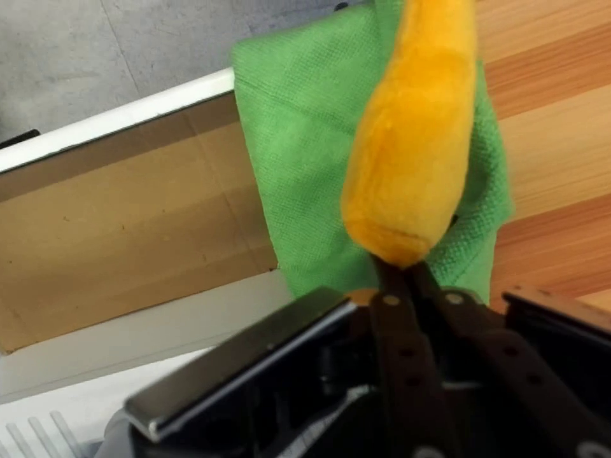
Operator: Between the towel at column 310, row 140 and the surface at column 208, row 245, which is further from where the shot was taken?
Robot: The surface at column 208, row 245 sits farther back.
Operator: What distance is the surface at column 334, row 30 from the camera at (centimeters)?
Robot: The depth is 25.0 centimeters.
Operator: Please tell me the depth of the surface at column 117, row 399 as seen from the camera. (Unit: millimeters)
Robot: I'd estimate 351 millimeters.
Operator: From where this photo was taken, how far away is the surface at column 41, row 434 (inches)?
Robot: The depth is 14.5 inches.
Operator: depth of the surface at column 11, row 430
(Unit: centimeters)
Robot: I'd say 37.1 centimeters.
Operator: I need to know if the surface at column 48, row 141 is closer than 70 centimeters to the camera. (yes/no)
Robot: Yes.
